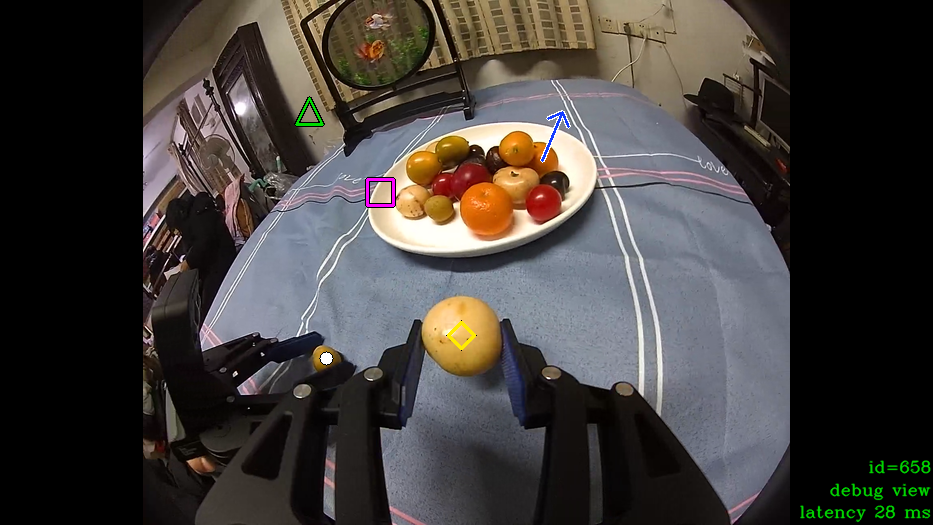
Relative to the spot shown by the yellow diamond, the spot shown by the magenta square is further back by 19cm.
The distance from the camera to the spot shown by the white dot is 17cm.
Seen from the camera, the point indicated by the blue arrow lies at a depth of 36cm.
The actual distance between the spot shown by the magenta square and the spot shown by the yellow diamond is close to 25cm.
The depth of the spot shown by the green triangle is 118cm.
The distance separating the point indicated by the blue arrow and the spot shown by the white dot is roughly 49cm.
